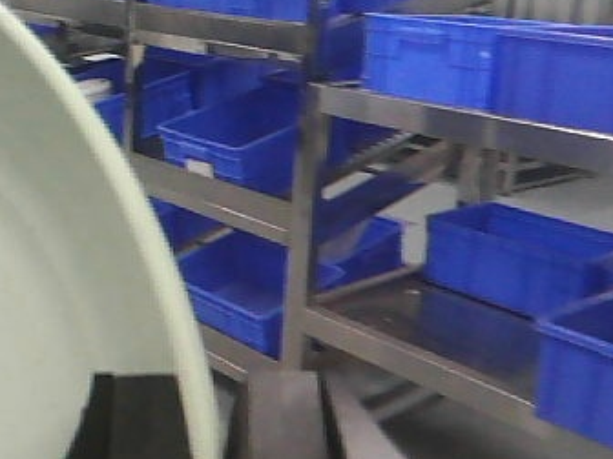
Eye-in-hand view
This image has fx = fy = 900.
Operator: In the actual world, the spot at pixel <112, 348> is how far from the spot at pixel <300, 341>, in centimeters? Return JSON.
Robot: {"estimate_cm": 205.1}
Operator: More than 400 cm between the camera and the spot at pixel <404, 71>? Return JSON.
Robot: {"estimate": false}
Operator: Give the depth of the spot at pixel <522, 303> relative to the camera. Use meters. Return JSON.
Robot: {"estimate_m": 2.247}
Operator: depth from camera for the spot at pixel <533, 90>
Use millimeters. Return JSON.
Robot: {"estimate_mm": 1750}
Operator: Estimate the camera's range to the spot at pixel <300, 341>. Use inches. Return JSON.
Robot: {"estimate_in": 85.5}
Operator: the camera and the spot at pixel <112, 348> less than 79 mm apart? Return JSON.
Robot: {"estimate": false}
